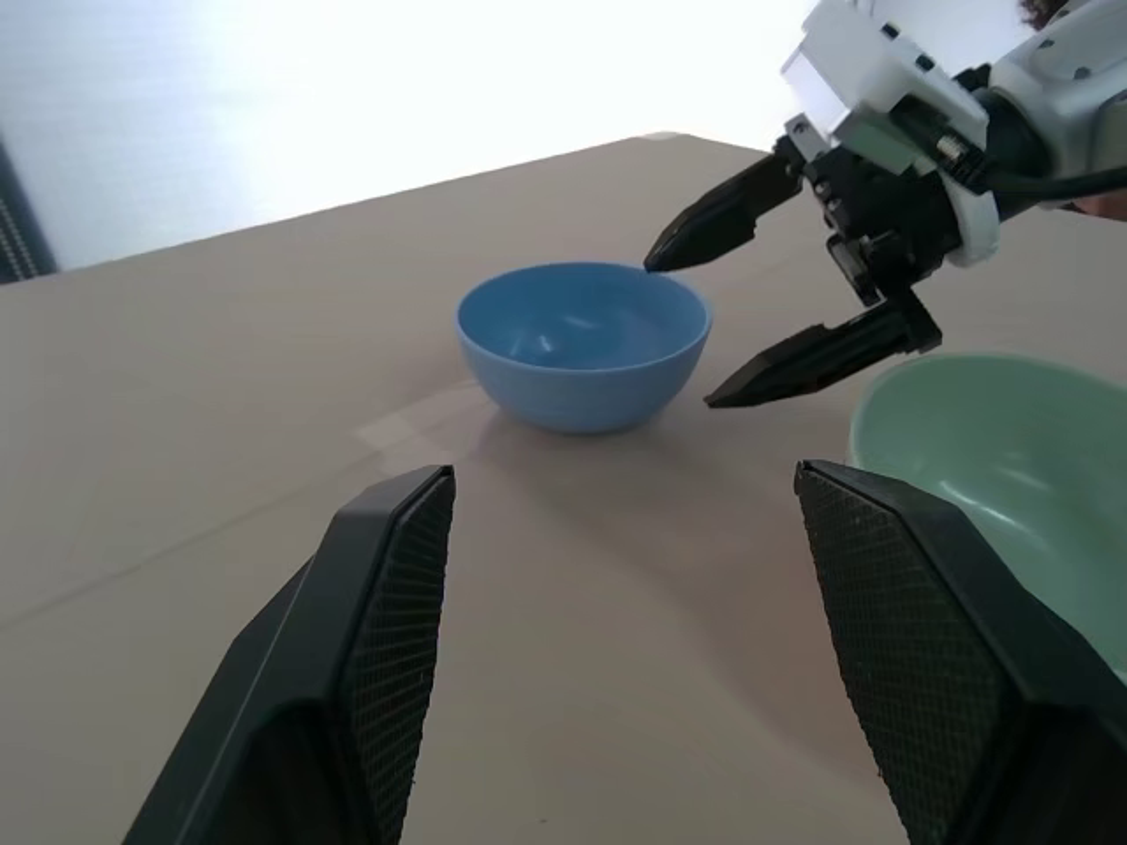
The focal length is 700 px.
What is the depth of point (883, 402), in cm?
28.4
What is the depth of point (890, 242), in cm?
24.7
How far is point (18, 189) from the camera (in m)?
0.795
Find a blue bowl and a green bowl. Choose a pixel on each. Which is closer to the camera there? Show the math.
Blue bowl: pixel (581, 347), depth ≈ 40.3 cm
Green bowl: pixel (1011, 439), depth ≈ 28.6 cm
Depths: 28.6 < 40.3
Closer: green bowl
